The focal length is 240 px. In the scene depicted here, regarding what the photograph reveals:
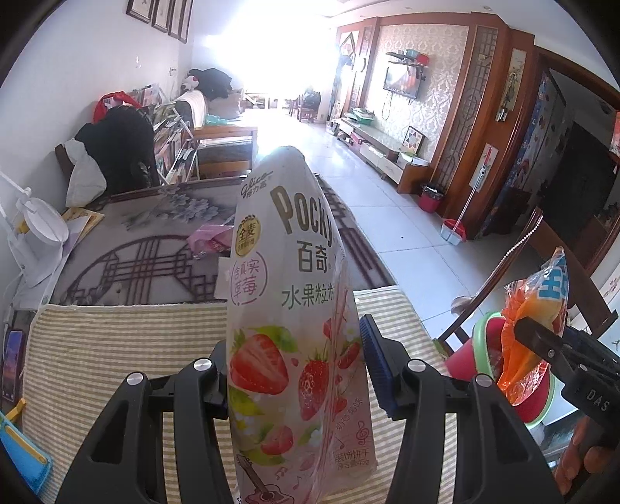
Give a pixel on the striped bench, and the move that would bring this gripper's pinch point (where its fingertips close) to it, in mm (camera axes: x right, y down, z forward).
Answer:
(116, 333), offset (-295, 76, 133)

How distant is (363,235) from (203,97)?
2.804 metres

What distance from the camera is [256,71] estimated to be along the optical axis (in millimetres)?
3593

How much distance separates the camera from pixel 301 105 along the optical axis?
4.094 meters

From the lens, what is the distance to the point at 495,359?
0.352 m

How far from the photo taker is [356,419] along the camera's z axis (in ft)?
0.311

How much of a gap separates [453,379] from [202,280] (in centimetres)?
37.8

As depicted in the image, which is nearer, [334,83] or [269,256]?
[269,256]

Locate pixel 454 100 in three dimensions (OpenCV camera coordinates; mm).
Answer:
(1460, -1620, 1670)

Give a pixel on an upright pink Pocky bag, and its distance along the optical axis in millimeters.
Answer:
(287, 310), 69 millimeters

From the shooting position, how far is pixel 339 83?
3735mm

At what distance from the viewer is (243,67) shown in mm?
2559

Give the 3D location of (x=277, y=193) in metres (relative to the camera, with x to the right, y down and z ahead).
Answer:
(-0.010, -0.022, 0.075)

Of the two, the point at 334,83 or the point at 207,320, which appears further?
the point at 334,83

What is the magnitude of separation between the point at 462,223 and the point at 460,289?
78.1cm

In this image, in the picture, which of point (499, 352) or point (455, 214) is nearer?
point (499, 352)

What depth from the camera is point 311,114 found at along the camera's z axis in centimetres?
423.7

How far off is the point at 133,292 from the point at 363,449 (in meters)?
0.404

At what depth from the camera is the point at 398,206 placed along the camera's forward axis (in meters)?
2.217
